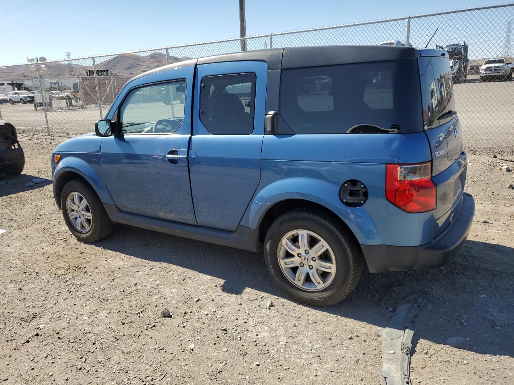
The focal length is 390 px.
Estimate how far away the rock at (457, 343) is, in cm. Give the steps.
Edge pixels: (446, 340), (466, 343)
Real span: about 14.4 cm
Span in pixels = sqrt((466 - 446)^2 + (343 - 340)^2) = 20 px
Distance = focal length * real span / span in pixels = 390 * 14.4 / 20 = 280.8 cm
